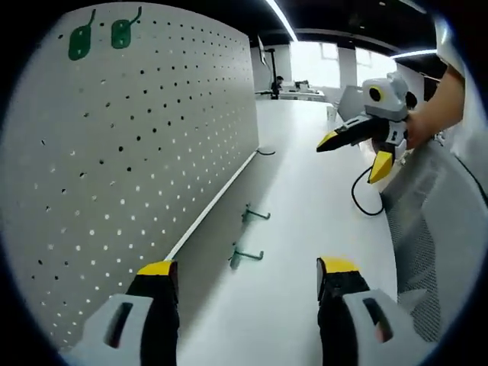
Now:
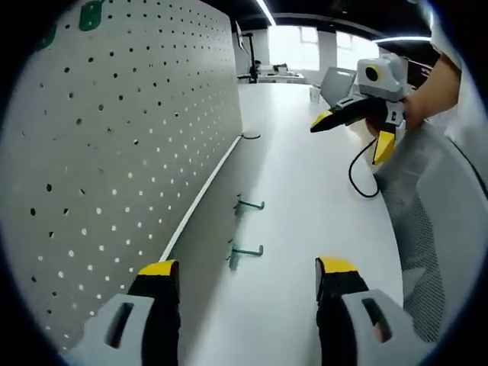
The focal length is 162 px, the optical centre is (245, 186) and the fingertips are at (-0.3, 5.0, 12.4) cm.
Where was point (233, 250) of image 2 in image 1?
[235, 252]
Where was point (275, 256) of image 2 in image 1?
[276, 261]
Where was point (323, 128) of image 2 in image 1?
[329, 148]
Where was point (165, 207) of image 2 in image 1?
[169, 218]
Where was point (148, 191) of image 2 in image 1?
[154, 204]
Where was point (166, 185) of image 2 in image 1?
[172, 199]
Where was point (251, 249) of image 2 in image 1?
[252, 253]
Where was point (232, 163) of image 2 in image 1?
[246, 176]
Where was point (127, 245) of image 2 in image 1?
[130, 249]
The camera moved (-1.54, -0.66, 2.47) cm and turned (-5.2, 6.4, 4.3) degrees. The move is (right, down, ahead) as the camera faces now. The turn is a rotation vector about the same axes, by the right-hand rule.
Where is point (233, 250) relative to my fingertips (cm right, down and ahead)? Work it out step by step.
Same point in image 1: (235, 252)
Lens distortion: too large to triangulate
Estimated depth ≈ 20.0 cm
Right of the camera ≈ -1.6 cm
Down from the camera ≈ 8.4 cm
From the fingertips = (right, down, depth) − fingertips = (-1.6, 8.4, 20.0) − (-0.3, 5.0, 12.4) = (-1.3, 3.4, 7.6) cm
Between the fingers? no
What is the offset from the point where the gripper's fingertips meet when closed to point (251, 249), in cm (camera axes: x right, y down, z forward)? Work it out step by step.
Same point in image 1: (252, 253)
Lens distortion: too large to triangulate
Estimated depth ≈ 20.4 cm
Right of the camera ≈ 0.7 cm
Down from the camera ≈ 8.4 cm
From the fingertips = (right, down, depth) − fingertips = (0.7, 8.4, 20.4) − (-0.3, 5.0, 12.4) = (1.0, 3.4, 8.0) cm
Between the fingers? no
